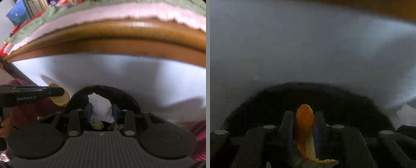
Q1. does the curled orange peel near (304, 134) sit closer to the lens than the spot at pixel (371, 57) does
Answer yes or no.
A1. Yes

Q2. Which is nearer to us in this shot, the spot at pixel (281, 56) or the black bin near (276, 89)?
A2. Going with the spot at pixel (281, 56).

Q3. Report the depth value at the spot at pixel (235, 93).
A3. The spot at pixel (235, 93) sits about 33.4 cm away.

